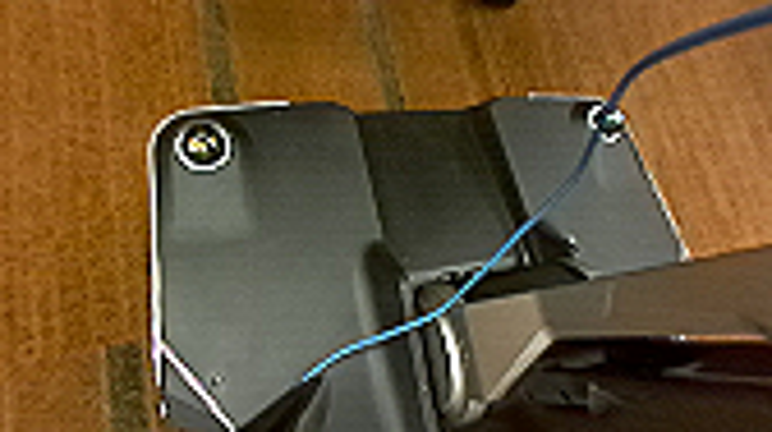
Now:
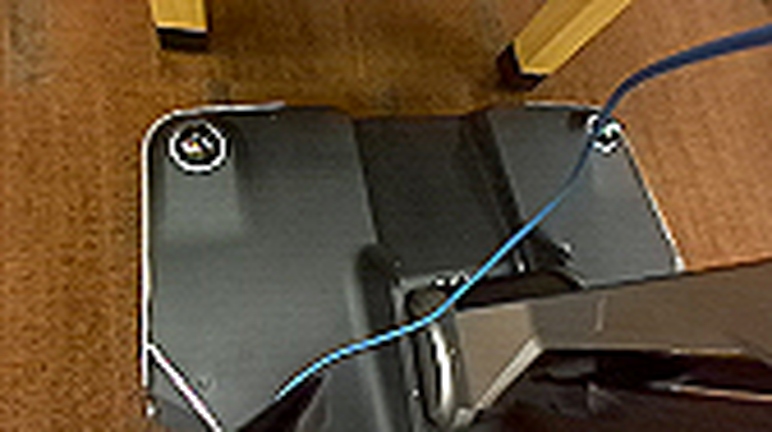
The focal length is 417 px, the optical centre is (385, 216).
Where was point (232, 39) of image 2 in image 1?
out of view
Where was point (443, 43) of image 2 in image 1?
out of view
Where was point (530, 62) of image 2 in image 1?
out of view
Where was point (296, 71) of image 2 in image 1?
out of view
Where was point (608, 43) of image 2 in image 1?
out of view
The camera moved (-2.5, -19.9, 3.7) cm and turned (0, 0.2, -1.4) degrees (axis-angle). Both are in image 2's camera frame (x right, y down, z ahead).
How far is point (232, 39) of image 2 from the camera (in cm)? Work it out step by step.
Same point in image 1: out of view, so can't triangulate
Depth by eye ≈ 78.9 cm
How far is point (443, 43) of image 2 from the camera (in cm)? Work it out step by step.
Same point in image 1: out of view, so can't triangulate
Depth by eye ≈ 93.7 cm
